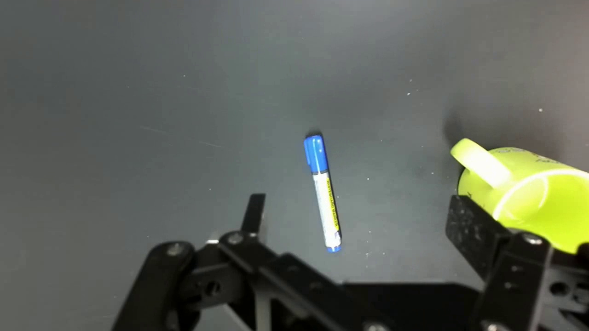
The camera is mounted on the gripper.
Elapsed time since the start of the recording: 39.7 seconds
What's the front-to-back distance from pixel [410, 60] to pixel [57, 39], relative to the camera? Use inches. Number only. 2.3
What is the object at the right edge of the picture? A yellow-green mug
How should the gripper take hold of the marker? The gripper should close gently across the narrow width of the marker's barrel.
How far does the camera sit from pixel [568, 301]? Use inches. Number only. 4.5
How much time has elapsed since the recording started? 39.7 seconds
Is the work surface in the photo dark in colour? Yes, the surface is dark grey.
